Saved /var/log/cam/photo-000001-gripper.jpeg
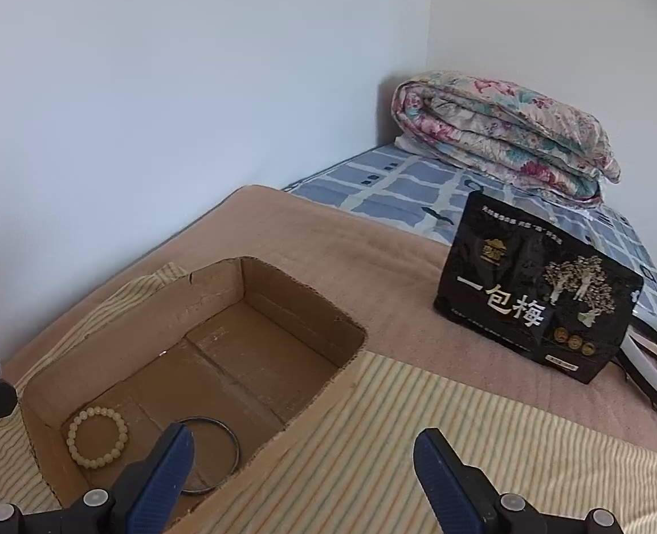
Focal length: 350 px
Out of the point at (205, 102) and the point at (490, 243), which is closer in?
the point at (490, 243)
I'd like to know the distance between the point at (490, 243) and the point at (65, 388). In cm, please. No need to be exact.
~45 centimetres
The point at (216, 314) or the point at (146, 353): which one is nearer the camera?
The point at (146, 353) sits closer.
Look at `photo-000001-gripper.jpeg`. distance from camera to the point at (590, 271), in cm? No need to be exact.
I'd estimate 31 centimetres.
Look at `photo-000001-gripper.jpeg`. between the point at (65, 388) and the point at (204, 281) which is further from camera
I think the point at (204, 281).
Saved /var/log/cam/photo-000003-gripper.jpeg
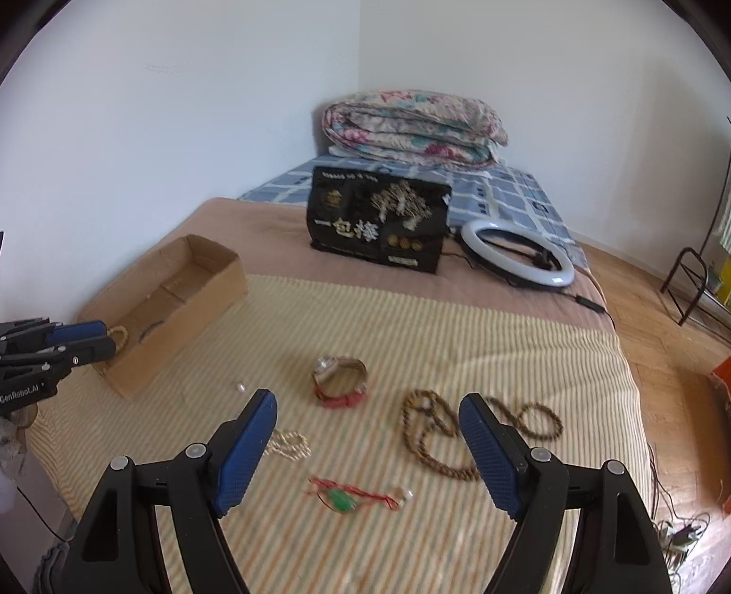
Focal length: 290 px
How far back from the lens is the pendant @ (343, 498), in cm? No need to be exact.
Estimated at 21 centimetres.
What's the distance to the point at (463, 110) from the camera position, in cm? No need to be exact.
It's roughly 88 centimetres from the lens.
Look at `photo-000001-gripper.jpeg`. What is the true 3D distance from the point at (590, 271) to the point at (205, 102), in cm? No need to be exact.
My estimate is 56 centimetres.
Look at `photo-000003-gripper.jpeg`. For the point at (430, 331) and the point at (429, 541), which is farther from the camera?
That's the point at (430, 331).
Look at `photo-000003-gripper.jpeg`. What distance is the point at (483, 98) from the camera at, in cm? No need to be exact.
117 centimetres, roughly.
